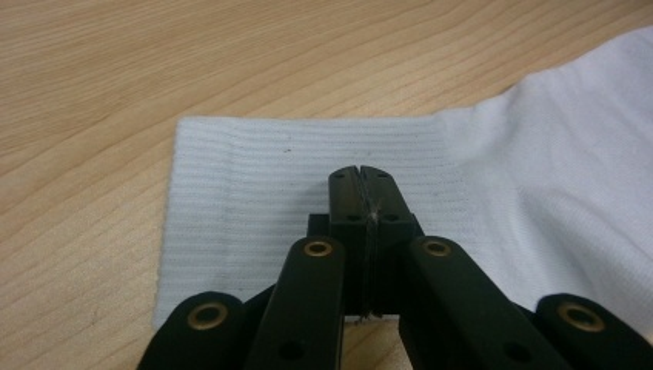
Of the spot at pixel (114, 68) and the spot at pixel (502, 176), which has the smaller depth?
the spot at pixel (502, 176)
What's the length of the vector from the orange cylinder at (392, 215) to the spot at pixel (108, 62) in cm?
orange cylinder not visible
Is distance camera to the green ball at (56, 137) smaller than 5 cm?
not in view
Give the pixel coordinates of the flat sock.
(308, 164)
